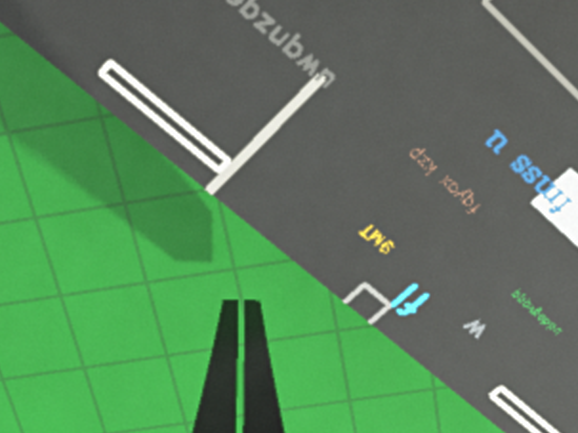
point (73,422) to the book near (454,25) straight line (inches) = 4.0
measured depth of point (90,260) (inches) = 5.2
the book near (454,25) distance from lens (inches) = 3.8
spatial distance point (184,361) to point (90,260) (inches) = 1.0
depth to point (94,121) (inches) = 4.7
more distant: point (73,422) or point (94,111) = point (73,422)
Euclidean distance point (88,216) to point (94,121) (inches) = 0.7
